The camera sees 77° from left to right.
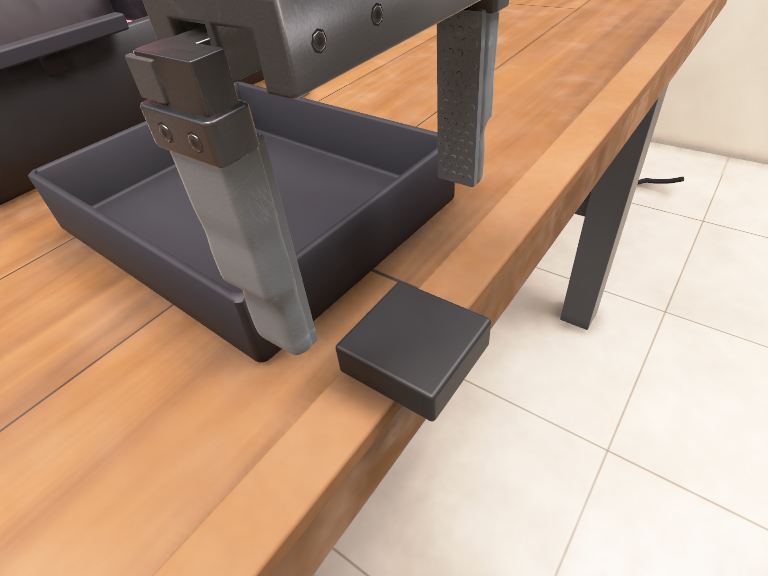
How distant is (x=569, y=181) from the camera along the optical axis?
0.322 m

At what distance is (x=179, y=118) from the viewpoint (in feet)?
0.346

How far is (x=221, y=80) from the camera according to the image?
10.2 centimetres

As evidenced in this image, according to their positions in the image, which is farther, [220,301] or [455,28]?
[220,301]

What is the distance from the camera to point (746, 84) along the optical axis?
5.182 feet

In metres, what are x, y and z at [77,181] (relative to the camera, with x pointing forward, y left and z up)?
(0.341, 0.215, 0.075)

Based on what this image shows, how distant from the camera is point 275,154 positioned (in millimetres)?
396

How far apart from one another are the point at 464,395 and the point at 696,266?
2.557 feet

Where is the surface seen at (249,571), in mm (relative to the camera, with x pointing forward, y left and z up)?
(162, 45, -94)

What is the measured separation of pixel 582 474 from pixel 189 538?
3.045 ft

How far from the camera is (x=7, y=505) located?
0.650ft

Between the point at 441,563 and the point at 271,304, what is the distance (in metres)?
0.851

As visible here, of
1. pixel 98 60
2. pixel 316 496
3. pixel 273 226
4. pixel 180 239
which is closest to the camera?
pixel 273 226

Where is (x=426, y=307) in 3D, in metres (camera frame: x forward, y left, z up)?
(0.220, -0.019, -0.009)

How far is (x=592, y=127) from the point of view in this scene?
372 mm

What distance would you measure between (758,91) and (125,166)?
1932mm

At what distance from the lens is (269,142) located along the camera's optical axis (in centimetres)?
41.4

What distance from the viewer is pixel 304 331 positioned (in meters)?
0.157

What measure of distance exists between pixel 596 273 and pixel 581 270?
0.107 feet

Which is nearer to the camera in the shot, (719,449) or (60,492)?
(60,492)

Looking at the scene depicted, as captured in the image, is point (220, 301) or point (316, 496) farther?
point (220, 301)

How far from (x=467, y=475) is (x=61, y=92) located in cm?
87.8

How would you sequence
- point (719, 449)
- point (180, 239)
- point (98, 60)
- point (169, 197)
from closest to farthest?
1. point (180, 239)
2. point (169, 197)
3. point (98, 60)
4. point (719, 449)
